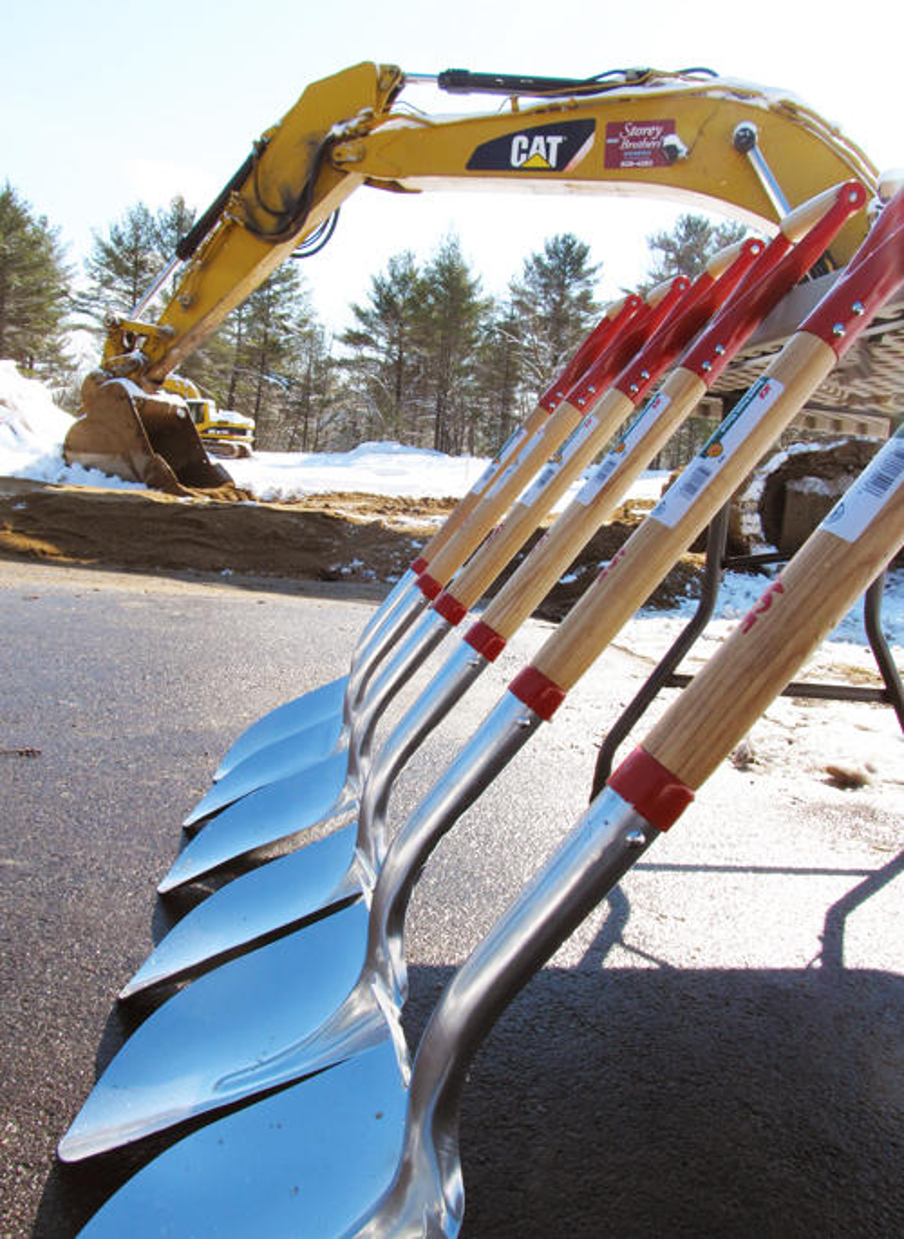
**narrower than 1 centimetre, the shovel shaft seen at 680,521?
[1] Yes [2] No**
[2]

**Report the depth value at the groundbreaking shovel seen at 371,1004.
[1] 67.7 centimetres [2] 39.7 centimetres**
[1]

